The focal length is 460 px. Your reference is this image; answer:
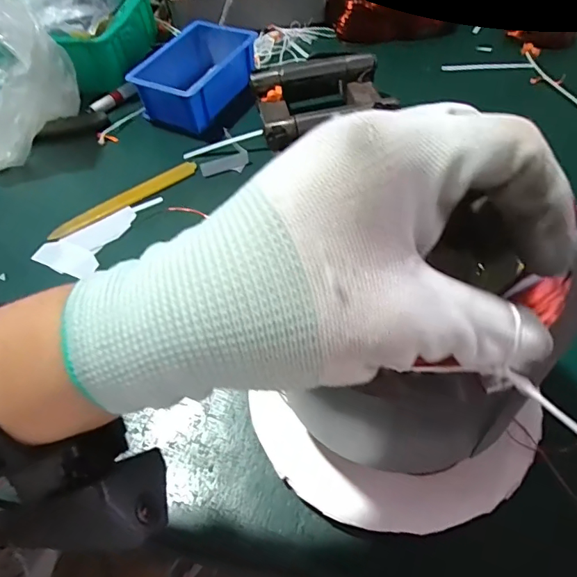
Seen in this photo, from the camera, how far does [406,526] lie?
0.271m

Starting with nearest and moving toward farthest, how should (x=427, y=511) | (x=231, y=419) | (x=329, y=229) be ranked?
(x=329, y=229) < (x=427, y=511) < (x=231, y=419)

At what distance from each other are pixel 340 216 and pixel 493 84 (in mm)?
542

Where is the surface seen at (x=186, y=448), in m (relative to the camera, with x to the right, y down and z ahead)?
(-0.073, 0.115, 0.330)

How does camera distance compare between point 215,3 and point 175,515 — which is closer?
point 175,515

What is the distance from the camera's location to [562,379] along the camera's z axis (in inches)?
12.62

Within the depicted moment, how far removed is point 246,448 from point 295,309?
0.234 m

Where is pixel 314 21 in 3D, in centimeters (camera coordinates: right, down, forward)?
(3.7, -37.7, 64.9)

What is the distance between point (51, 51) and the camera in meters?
0.503

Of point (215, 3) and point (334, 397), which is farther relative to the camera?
point (215, 3)

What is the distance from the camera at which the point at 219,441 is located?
0.332 m

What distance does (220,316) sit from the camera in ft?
0.405

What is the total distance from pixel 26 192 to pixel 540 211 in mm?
526

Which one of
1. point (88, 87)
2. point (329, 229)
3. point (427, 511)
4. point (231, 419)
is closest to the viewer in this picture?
point (329, 229)

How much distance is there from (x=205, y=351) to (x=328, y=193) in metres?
0.055

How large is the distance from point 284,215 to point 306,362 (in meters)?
0.041

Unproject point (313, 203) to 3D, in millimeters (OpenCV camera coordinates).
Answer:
(7, -23, 126)

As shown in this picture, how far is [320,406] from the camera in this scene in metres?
0.289

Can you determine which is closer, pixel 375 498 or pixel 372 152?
pixel 372 152

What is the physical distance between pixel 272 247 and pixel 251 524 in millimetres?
237

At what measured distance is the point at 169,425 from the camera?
33.8 cm

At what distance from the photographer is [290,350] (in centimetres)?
12.5

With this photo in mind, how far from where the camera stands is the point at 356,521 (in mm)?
276
